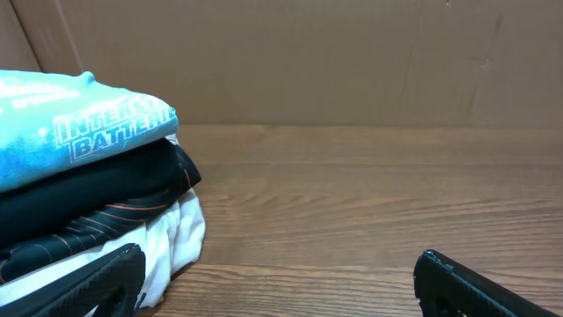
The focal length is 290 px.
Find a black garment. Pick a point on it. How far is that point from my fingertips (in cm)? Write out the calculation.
Where the fingertips would meet: at (279, 260), depth ≈ 9.5 cm
Black garment: at (126, 176), depth ≈ 25.7 cm
Forward = object depth - fingertip depth = 25.7 - 9.5 = 16.2 cm
Right of the fingertips ≈ -14.0 cm
Down from the fingertips ≈ -1.8 cm
Total distance = √(forward² + right² + down²) = √(16.2² + (-14.0)² + (-1.8)²) = 21.5 cm
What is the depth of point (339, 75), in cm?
56.6
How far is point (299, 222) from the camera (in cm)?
35.7
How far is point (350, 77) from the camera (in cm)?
56.7
